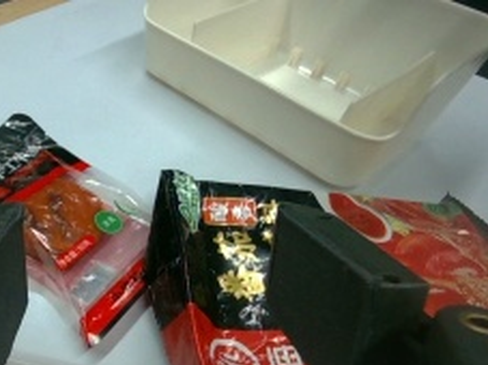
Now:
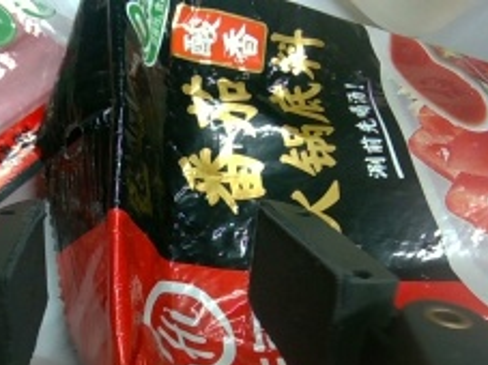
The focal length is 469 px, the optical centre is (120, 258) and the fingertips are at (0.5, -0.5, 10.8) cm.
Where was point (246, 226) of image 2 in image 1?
[257, 307]
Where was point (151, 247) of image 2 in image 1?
[209, 322]
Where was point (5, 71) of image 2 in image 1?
[119, 245]
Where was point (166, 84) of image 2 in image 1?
[204, 239]
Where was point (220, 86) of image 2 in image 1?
[234, 236]
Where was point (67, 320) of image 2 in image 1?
out of view
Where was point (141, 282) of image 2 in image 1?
[207, 338]
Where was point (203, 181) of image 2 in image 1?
[231, 287]
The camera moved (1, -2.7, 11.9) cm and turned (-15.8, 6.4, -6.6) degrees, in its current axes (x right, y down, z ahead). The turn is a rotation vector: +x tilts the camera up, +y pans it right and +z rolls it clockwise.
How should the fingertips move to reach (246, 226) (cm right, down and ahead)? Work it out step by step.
Match in image 1: (257, 307)
Lens distortion: small
Without the rotation = (257, 307) rotated by (15.8, -6.4, 6.6) degrees = (203, 190)
Disparity in x = 203 - 246 = -43 px
Pixels from centre = 203 - 120 = 83 px
Depth = (focal length * move right - pixels from centre * move ahead) / disparity = (469 * 1 - 83 * 11.9) / (-43) = (469 - 987.7) / (-43) = -518.7 / (-43) = 12.1 cm
Right of the camera = (x - centre x) * depth / focal length = (246 - 120) * 12.1 / 469 = 3.3 cm
Down from the camera = (y - centre y) * depth / focal length = (226 - 258) * 12.1 / 469 = -0.8 cm
From the fingertips = (right, down, depth) - fingertips = (3.3, -0.8, 12.1) - (0.5, -0.5, 10.8) = (2.8, -0.3, 1.3) cm
Between the fingers? maybe
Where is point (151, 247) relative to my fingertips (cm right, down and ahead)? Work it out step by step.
Match in image 1: (209, 322)
Lens distortion: small
Without the rotation = (209, 322) rotated by (15.8, -6.4, 6.6) degrees = (155, 199)
Disparity in y = 199 - 247 = -48 px
Pixels from centre = 199 - 258 = -59 px
Depth = (focal length * move down - pixels from centre * move ahead) / disparity = (469 * (-2.7) - (-59) * 11.9) / (-48) = (-1266.3 - (-702.1)) / (-48) = -564.2 / (-48) = 11.8 cm
Right of the camera = (x - centre x) * depth / focal length = (151 - 120) * 11.8 / 469 = 0.8 cm
Down from the camera = (y - centre y) * depth / focal length = (247 - 258) * 11.8 / 469 = -0.3 cm
From the fingertips = (right, down, depth) - fingertips = (0.8, -0.3, 11.8) - (0.5, -0.5, 10.8) = (0.3, 0.2, 1.0) cm
Between the fingers? maybe
